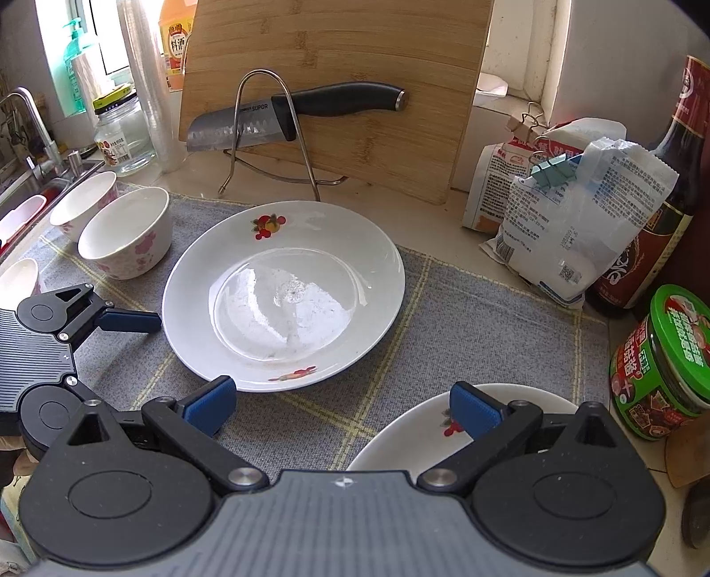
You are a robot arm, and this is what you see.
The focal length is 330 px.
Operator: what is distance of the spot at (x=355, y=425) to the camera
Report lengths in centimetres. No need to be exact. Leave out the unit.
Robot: 19
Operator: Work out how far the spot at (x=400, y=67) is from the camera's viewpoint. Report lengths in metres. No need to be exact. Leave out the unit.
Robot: 0.21
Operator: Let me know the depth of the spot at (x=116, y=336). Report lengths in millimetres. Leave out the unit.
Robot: 236
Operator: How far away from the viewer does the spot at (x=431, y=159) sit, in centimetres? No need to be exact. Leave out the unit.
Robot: 23
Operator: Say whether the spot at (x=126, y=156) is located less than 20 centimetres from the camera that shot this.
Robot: No.
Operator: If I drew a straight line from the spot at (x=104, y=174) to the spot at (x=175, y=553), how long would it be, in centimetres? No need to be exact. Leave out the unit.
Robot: 48
